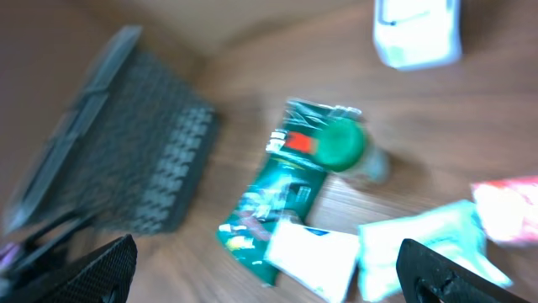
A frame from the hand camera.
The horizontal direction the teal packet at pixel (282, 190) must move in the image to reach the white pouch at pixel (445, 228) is right.
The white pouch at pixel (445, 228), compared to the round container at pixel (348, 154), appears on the right side in the image.
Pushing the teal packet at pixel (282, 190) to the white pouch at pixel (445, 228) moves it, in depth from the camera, closer
